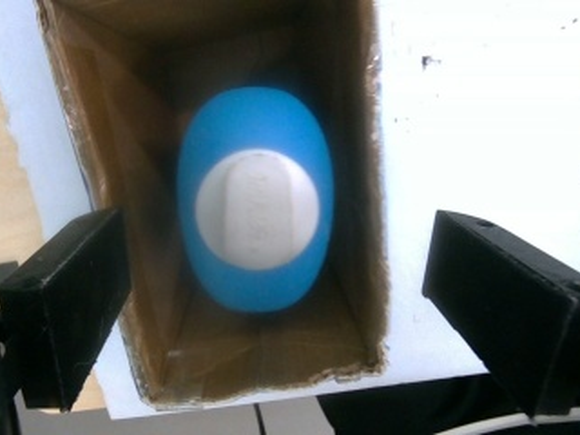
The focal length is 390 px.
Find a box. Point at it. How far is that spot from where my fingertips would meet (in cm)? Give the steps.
Where the fingertips would meet: at (271, 243), depth ≈ 11.4 cm
Box: at (147, 55), depth ≈ 22.5 cm
Ahead = object depth − fingertip depth = 22.5 − 11.4 = 11.1 cm
Right of the fingertips ≈ -6.1 cm
Down from the fingertips ≈ -10.1 cm
Distance = √(ahead² + right² + down²) = √(11.1² + (-6.1)² + (-10.1)²) = 16.2 cm
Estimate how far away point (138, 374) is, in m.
0.154
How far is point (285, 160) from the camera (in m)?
0.106
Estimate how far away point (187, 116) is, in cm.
28.2
